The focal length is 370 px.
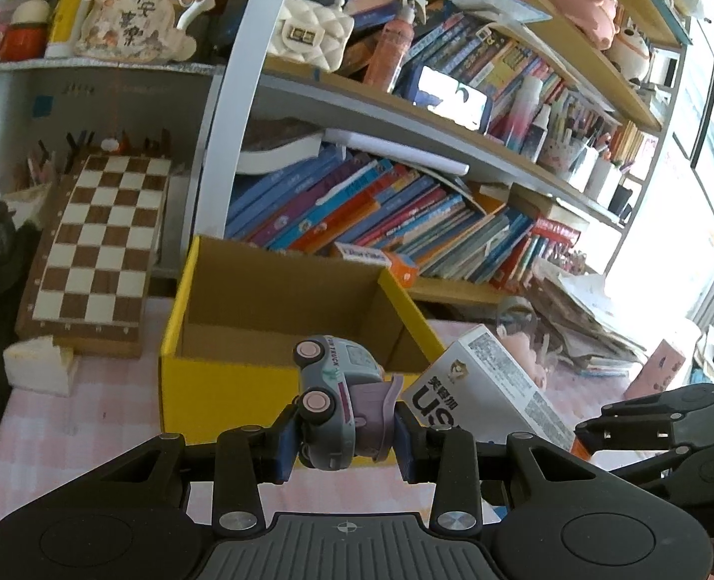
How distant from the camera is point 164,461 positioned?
74 mm

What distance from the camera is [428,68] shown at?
0.51 metres

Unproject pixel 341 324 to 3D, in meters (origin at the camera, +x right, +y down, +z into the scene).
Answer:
(-0.020, 0.045, 0.487)

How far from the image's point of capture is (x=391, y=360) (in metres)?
0.41

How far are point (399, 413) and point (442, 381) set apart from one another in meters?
0.07

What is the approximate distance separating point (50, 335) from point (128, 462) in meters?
0.32

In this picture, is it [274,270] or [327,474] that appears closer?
[327,474]

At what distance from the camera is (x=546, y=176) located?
617 millimetres

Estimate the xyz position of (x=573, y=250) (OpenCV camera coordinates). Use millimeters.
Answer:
(600, -121, 904)

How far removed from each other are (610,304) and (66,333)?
1.10 metres

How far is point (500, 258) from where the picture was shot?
79.1 centimetres

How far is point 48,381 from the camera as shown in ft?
0.83

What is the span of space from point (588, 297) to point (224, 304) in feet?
2.63

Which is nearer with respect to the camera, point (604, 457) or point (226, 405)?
point (226, 405)

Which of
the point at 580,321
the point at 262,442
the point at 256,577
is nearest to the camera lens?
the point at 256,577

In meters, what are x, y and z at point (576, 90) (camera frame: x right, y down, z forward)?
(0.466, -0.437, 0.610)

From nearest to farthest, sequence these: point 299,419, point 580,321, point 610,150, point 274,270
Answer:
point 299,419 → point 274,270 → point 580,321 → point 610,150

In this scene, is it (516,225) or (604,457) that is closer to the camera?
(604,457)

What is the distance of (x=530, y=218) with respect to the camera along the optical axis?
0.77m

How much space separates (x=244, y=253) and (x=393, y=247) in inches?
13.06

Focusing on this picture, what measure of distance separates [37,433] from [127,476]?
0.923 ft

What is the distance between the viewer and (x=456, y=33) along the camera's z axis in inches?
19.56

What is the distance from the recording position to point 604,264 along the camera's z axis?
2.773 feet
